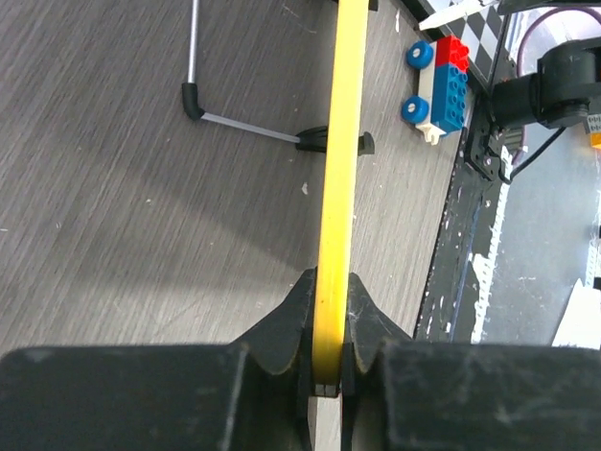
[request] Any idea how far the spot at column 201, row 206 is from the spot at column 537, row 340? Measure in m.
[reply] about 0.577 meters
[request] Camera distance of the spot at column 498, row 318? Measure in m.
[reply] about 0.547 meters
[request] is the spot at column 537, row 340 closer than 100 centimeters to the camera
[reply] yes
